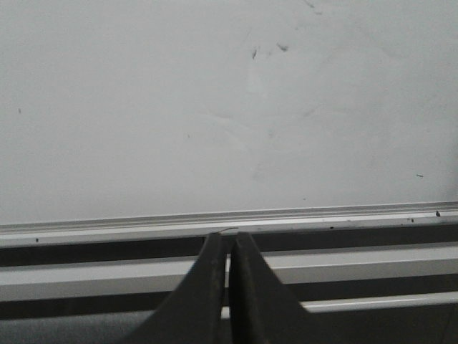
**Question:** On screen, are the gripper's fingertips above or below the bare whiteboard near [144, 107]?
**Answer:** In the photo, the gripper's fingertips are below the bare whiteboard near [144, 107].

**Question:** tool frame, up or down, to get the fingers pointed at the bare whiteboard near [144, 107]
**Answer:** Move the gripper up.

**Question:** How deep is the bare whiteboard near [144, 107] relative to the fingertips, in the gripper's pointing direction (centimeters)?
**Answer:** Roughly 12.3 centimeters ahead of the tips.

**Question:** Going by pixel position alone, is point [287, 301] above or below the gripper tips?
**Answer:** In the photo, point [287, 301] is below the gripper tips.

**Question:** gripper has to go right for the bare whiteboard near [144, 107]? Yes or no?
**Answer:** no

